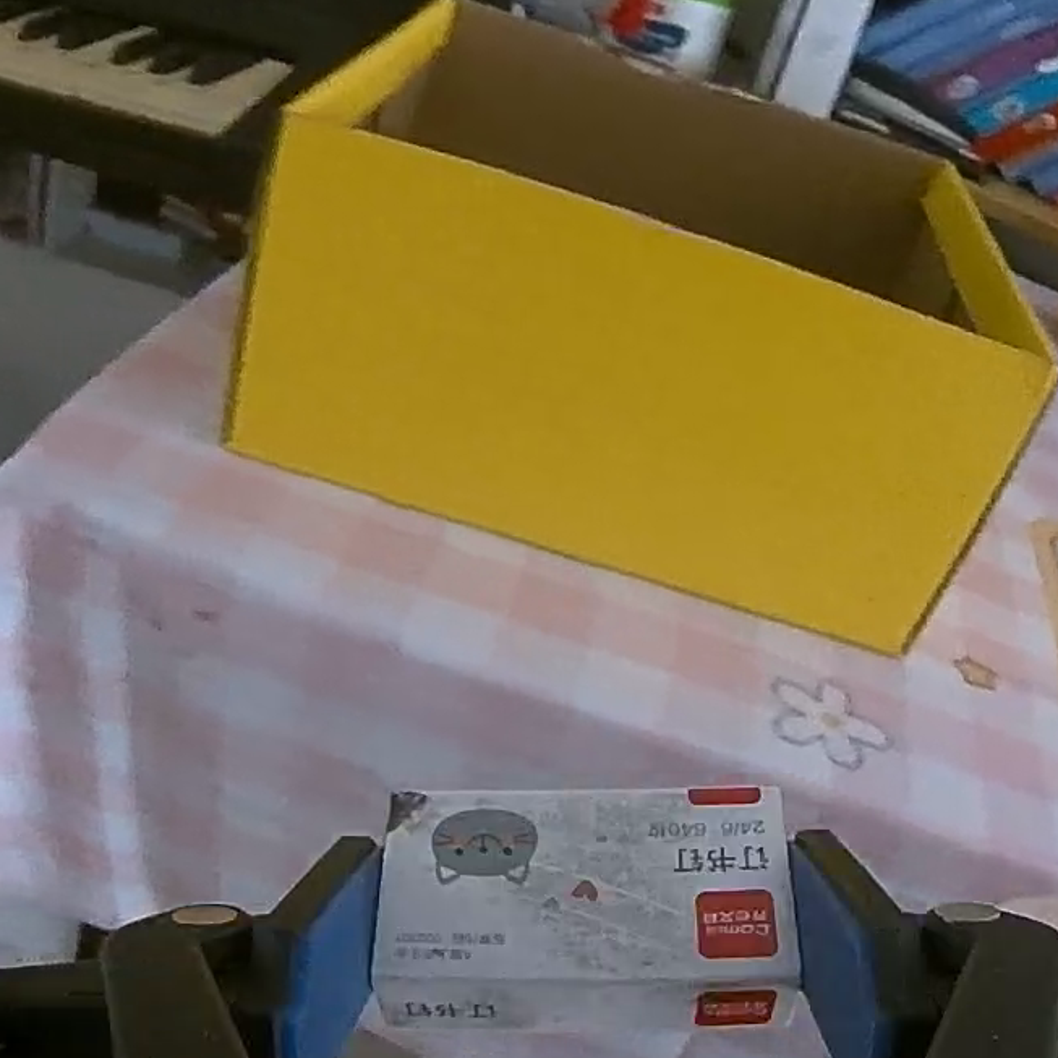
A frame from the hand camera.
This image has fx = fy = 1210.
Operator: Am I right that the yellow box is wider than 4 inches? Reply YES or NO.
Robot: YES
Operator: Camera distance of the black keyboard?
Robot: roughly 25.5 inches
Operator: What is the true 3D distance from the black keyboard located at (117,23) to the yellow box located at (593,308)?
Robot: roughly 19.8 inches
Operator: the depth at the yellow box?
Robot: roughly 13.2 inches
